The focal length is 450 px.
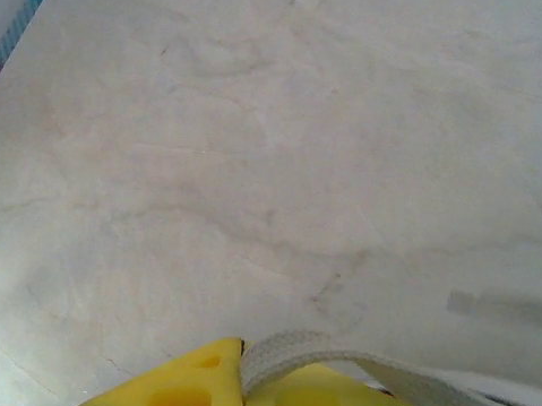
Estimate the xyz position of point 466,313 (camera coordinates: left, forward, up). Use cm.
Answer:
(-9.4, 22.1, -5.3)

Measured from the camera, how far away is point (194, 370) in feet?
0.250

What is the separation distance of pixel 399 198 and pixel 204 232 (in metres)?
0.127

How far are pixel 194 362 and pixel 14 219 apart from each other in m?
0.385

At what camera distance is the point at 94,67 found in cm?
39.9

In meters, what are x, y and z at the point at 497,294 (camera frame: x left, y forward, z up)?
(-0.106, 0.218, -0.043)

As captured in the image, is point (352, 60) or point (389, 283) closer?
point (389, 283)

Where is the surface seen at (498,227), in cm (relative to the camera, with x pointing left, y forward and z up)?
(-11.0, 22.5, -1.2)

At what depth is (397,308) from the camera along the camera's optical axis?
23.5 cm

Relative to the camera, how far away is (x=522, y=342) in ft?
0.686

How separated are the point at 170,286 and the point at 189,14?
223 millimetres

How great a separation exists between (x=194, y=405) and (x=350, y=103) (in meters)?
0.234

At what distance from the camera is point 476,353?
0.215 metres

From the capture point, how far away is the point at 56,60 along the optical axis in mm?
429

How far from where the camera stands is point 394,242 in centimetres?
24.4

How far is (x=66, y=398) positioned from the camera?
0.312 meters

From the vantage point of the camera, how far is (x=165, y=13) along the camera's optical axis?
37.5 cm

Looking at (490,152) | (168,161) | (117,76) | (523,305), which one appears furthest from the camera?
(117,76)

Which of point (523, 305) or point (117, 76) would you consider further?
point (117, 76)

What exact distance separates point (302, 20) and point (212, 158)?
0.115 meters

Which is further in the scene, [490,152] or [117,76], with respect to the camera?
[117,76]

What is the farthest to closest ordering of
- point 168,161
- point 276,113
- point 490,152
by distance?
point 168,161, point 276,113, point 490,152

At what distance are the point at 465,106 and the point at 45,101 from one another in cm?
37.3
